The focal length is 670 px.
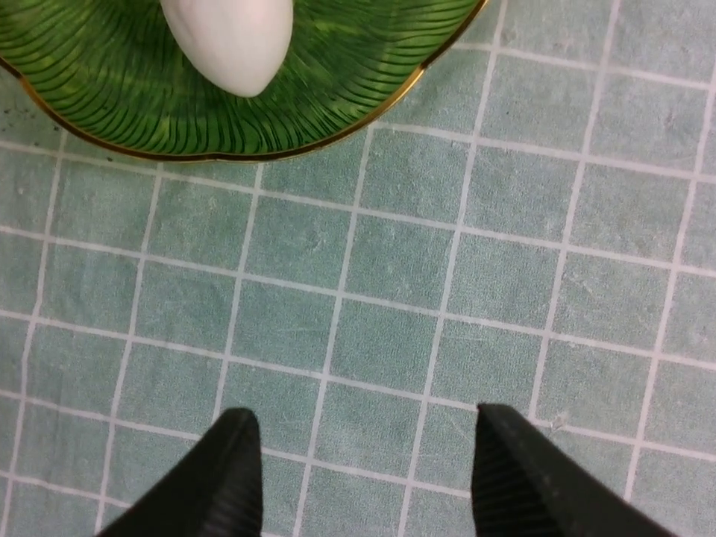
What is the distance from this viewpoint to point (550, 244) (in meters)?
0.309

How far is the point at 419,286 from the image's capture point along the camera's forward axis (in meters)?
0.313

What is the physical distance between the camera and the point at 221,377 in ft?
1.054

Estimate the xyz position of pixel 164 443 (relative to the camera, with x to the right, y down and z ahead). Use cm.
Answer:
(-9.4, 8.5, 32.4)

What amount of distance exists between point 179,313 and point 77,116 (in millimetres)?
99

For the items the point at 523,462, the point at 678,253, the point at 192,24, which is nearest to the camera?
the point at 523,462

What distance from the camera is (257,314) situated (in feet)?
1.048

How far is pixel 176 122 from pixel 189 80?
23mm

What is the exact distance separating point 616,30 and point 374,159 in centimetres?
12.0

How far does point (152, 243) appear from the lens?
32.3cm

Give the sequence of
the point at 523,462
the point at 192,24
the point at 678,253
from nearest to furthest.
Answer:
the point at 523,462, the point at 192,24, the point at 678,253

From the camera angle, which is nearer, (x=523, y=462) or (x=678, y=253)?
(x=523, y=462)

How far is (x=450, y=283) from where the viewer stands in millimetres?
312

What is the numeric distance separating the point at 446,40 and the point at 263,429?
0.192 meters

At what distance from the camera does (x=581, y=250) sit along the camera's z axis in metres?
0.308

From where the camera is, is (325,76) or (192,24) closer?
(192,24)

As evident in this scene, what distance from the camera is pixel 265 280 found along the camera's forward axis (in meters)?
0.319

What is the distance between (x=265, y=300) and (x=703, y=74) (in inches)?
8.64

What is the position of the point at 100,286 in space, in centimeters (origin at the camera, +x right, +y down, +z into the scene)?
(-12.5, 0.8, 32.5)

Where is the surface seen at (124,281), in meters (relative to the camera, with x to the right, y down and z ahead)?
(-0.113, 0.006, 0.324)

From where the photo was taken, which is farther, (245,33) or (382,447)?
(382,447)

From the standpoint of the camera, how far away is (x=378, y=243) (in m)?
0.314
